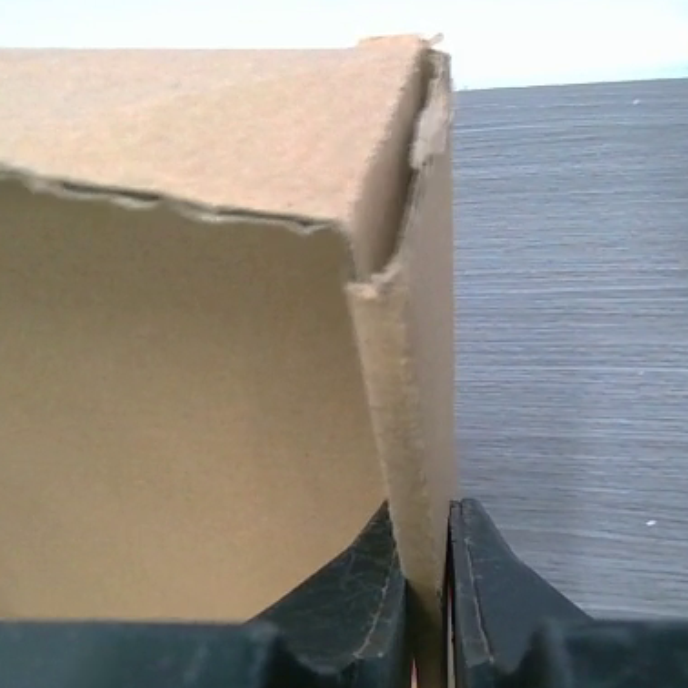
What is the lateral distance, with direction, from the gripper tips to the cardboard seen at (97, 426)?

Should be 0.083 m to the left.

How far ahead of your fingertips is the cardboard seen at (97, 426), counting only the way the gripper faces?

0.030 m in the pointing direction.

